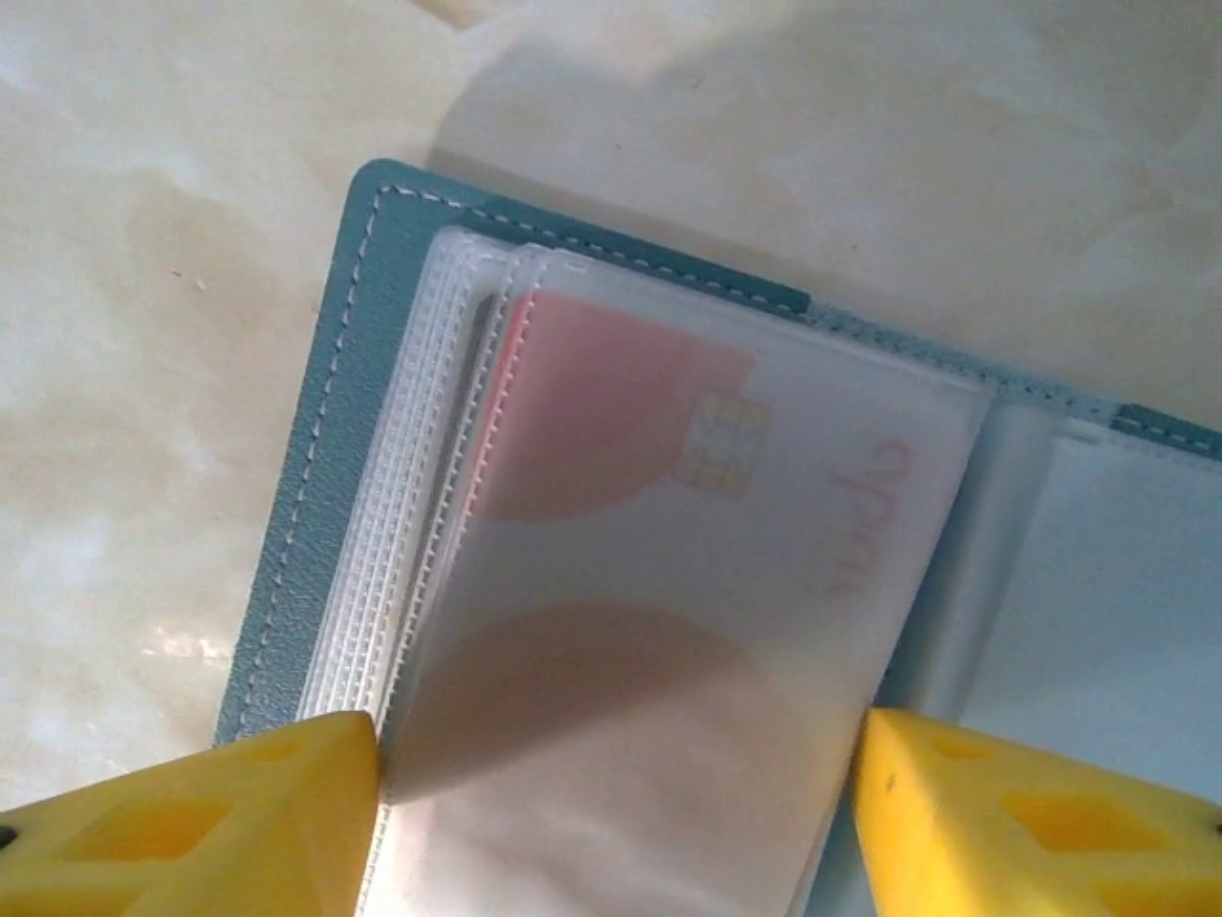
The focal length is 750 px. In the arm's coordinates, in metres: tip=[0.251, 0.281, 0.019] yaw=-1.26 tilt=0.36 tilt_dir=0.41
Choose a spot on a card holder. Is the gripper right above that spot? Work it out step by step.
Card holder: pixel (608, 533)
Going straight down, the gripper lands at: (616, 750)
Error right in the image ~ -0.001 m
Error up in the image ~ 0.028 m
Image right, in the arm's axes = (cos(yaw), sin(yaw)) = (cos(-1.26), sin(-1.26)) = (0.306, -0.952)
Image up, in the arm's axes = (-sin(yaw), cos(yaw)) = (0.952, 0.306)
Move = error right * image right + error up * image up = -0.001 * (0.306, -0.952) + 0.028 * (0.952, 0.306) = (0.026, 0.010) m
New position = tip + move = (0.251, 0.281) + (0.026, 0.010) = (0.277, 0.291) m
Length of the move = sqrt(0.026**2 + 0.010**2) = 0.028 m
Lined up (within 0.02 m)? 0.028 >= 0.02, so no
